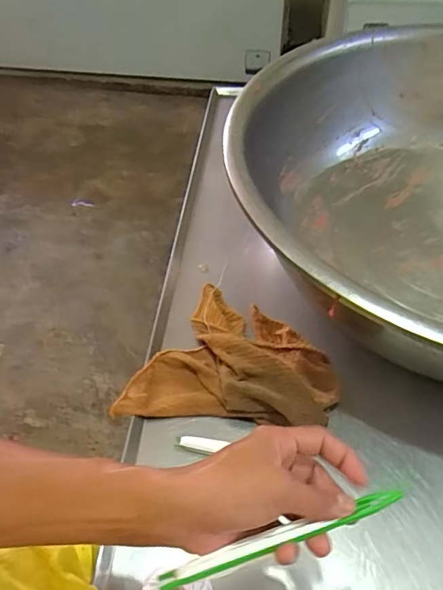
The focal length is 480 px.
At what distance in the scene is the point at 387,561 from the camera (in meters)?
0.529

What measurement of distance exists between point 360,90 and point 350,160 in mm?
136

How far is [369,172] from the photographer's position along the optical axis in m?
0.982

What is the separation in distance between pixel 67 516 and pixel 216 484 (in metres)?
0.101

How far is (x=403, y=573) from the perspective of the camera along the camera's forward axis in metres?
0.524

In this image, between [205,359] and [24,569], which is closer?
[24,569]

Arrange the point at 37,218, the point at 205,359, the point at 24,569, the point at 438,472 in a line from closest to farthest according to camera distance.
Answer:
the point at 24,569, the point at 438,472, the point at 205,359, the point at 37,218

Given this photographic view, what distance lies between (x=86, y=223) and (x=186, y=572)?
1.988 metres

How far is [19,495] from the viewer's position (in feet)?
1.073

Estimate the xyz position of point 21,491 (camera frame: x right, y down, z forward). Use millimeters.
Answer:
(-135, 134, 328)

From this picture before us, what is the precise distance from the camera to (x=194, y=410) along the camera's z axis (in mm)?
658

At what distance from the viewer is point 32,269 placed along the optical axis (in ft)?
6.711

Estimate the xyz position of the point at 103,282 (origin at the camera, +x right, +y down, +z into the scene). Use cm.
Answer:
(-48.2, -5.1, 198.9)

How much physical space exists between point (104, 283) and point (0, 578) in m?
1.575

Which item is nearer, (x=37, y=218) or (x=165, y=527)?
(x=165, y=527)

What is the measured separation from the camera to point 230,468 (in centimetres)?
32.3

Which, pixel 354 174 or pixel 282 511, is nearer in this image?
pixel 282 511

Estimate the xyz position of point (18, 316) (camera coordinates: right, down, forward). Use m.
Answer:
(-0.756, 0.080, 1.803)

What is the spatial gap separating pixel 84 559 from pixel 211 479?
317 mm

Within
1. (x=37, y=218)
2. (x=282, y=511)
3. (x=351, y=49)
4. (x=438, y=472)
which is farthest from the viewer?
(x=37, y=218)

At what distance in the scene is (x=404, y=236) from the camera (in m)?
0.853

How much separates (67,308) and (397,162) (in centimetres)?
133.4

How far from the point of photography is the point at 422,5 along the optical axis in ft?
5.161
